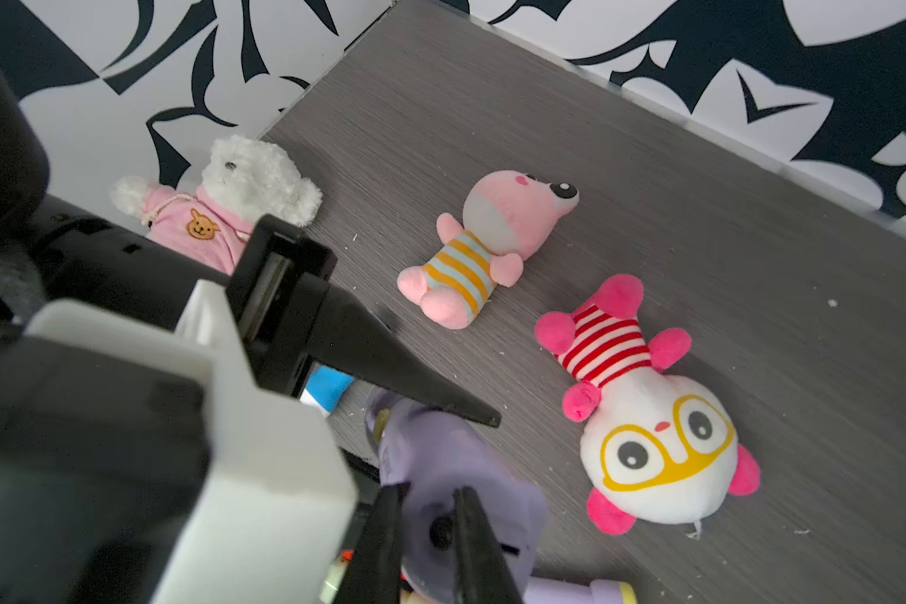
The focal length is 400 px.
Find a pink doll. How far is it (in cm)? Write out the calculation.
Pixel: (515, 208)
Opposite edges: (425, 314), (534, 178)
Apparent size = √((534 − 425)² + (314 − 178)²) = 174 px
Real size ≈ 17.7 cm
Distance from the camera = focal length × real size ÷ apparent size = 400 × 17.7 ÷ 174 = 40.7 cm
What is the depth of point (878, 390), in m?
0.377
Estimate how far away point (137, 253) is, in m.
0.135
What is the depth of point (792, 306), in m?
0.416
